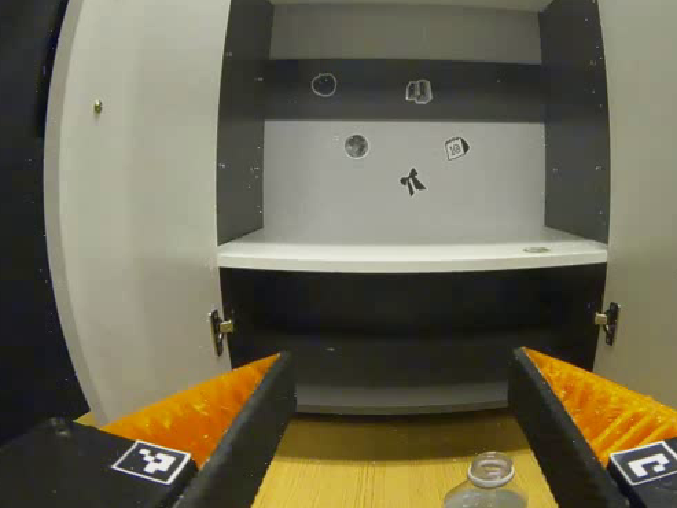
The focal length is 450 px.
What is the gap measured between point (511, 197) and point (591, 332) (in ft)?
0.994

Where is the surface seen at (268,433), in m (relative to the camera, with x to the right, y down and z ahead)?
(-0.024, 0.065, 0.129)

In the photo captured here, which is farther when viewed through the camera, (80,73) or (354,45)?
(354,45)

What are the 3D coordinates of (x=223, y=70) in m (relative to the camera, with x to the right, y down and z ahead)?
(-0.145, -0.235, 0.472)

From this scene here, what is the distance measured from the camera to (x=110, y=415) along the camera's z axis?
0.764 feet

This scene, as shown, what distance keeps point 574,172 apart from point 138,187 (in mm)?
549

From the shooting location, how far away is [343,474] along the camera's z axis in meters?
0.541

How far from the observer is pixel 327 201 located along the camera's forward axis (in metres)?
0.715

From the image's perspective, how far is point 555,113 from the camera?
597 millimetres

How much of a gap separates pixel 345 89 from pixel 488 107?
236 millimetres

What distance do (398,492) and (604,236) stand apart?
45.9 centimetres

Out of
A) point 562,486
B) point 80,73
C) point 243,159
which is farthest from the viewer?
point 243,159

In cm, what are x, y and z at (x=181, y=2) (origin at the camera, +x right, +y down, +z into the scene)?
(-14.2, -22.4, 29.7)

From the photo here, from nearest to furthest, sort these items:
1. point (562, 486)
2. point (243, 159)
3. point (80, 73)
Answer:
point (562, 486), point (80, 73), point (243, 159)

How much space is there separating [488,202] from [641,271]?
34.7 cm

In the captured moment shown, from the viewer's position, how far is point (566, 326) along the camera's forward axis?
59.7 centimetres

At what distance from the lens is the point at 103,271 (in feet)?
0.804

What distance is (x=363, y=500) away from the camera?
0.481 meters

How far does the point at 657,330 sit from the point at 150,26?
1.764 feet

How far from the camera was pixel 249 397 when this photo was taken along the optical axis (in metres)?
0.128

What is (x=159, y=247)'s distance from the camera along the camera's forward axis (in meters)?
0.326

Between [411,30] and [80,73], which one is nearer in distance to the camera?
[80,73]

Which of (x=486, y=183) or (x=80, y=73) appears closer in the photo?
(x=80, y=73)
